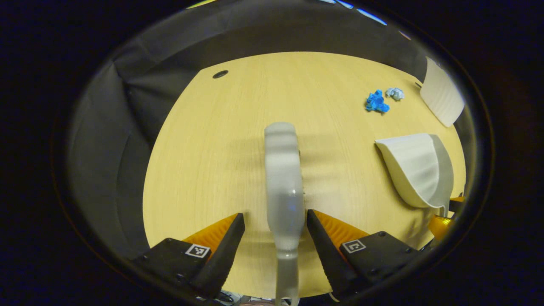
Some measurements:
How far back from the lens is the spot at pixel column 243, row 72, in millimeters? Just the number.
340
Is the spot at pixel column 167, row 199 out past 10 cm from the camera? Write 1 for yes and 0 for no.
1
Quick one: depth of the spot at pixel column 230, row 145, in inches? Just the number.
8.9
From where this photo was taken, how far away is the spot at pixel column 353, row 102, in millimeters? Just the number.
238
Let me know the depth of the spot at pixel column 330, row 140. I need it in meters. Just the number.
0.208
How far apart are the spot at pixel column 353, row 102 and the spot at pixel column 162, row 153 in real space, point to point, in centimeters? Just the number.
46.4
